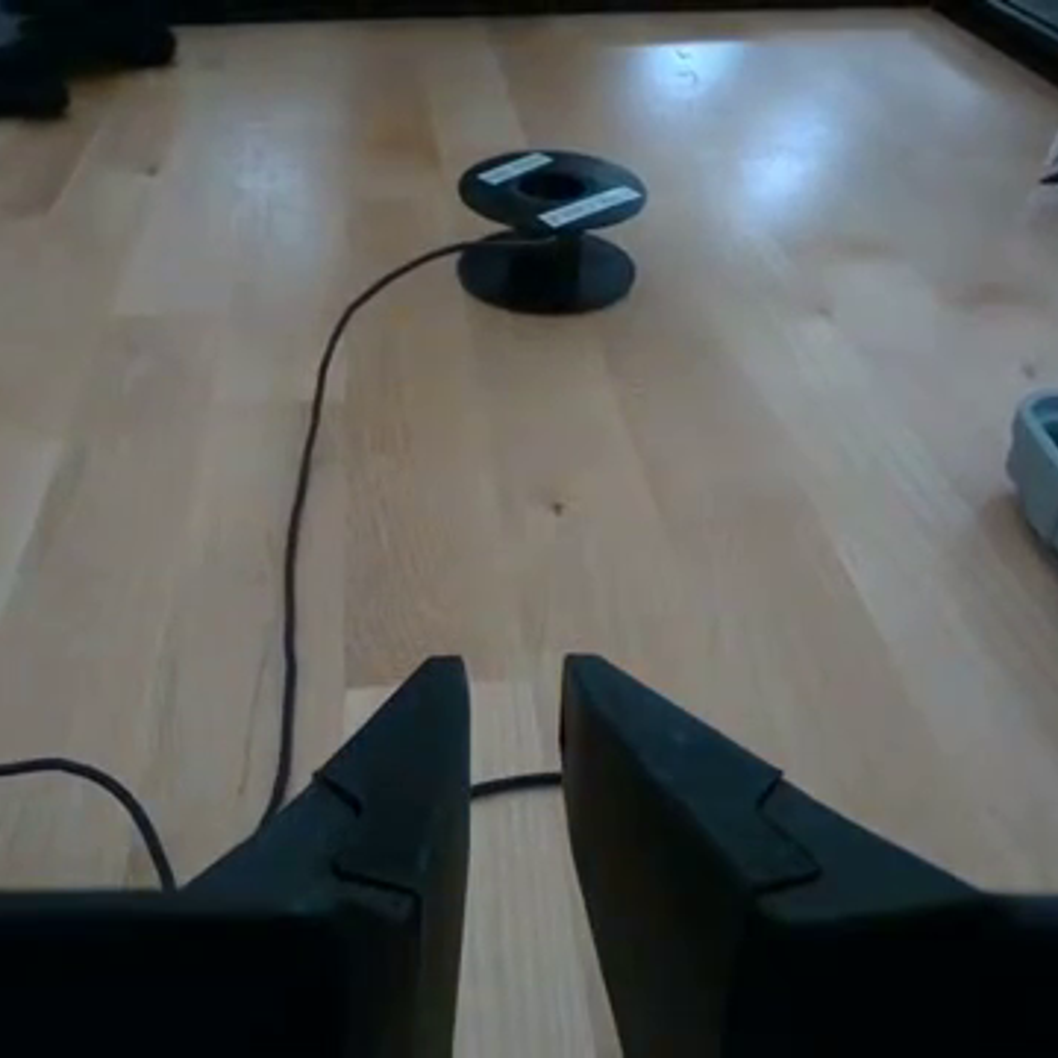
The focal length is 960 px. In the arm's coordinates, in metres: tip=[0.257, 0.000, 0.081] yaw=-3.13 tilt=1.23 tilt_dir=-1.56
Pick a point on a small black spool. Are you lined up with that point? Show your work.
Small black spool: pixel (548, 192)
Where the gripper would land if it went straight down: (486, 1027)
Error right in the image ≈ 0.034 m
Error up in the image ≈ 0.280 m
Image right, in the arm's axes = (cos(yaw), sin(yaw)) = (cos(-3.13), sin(-3.13)) = (-1.000, -0.012)
Image up, in the arm's axes = (-sin(yaw), cos(yaw)) = (0.012, -1.000)
Move = error right · image right + error up · image up = 0.034 · (-1.000, -0.012) + 0.280 · (0.012, -1.000) = (-0.031, -0.280) m
Goal = tip + move = (0.257, 0.000) + (-0.031, -0.280) = (0.226, -0.280) m
Length of the move = √((-0.031)² + (-0.280)²) = 0.282 m
Lined up (within 0.02 m)? 0.282 ≥ 0.02, so no
